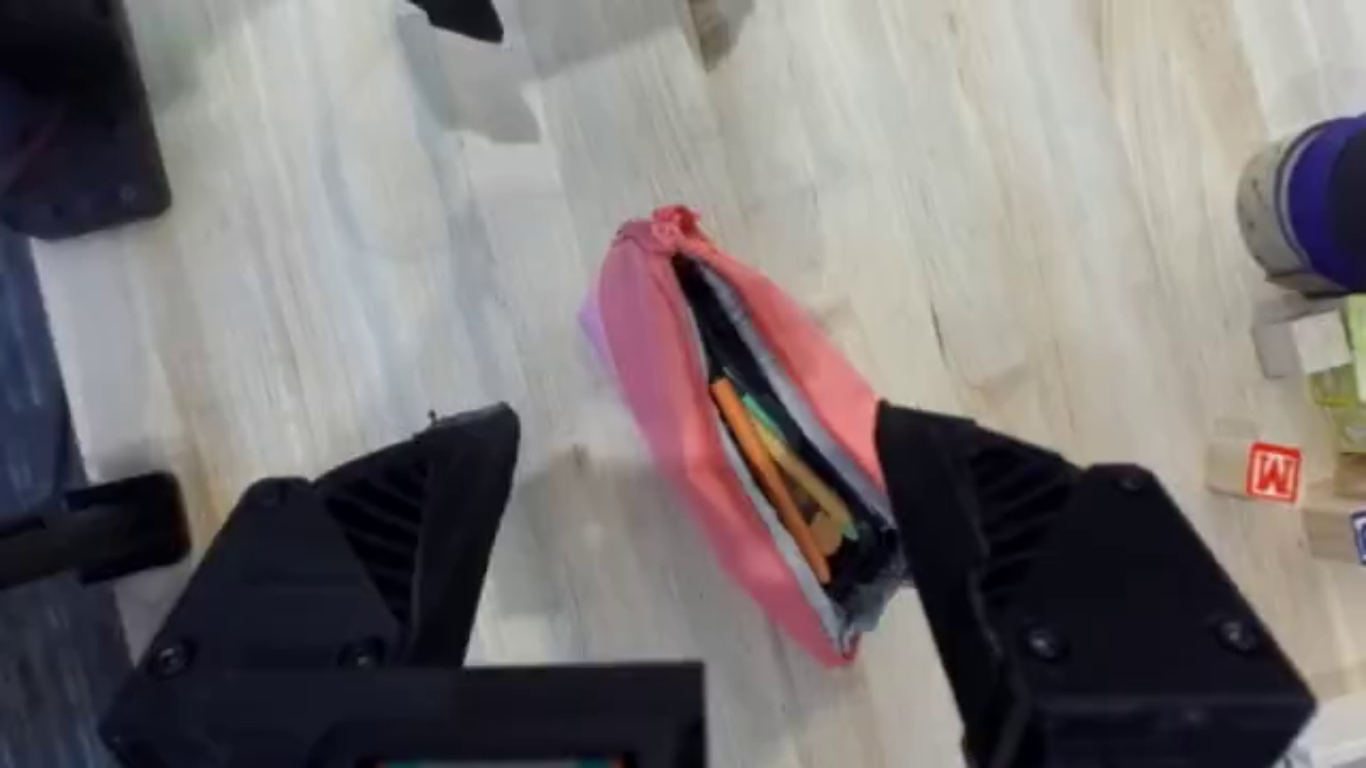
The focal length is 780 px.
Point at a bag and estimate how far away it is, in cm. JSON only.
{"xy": [652, 353], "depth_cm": 34.6}
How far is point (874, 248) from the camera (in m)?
0.44
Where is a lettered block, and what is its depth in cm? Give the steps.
Pixel: (1275, 468)
Endpoints: (1248, 499), (1257, 440)
Apparent size = sqrt((1257 - 1248)^2 + (499 - 440)^2) = 60 px
Real size: about 3.2 cm
Distance = focal length * real size / apparent size = 780 * 3.2 / 60 = 41.6 cm
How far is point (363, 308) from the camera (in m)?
0.41
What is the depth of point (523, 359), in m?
0.41
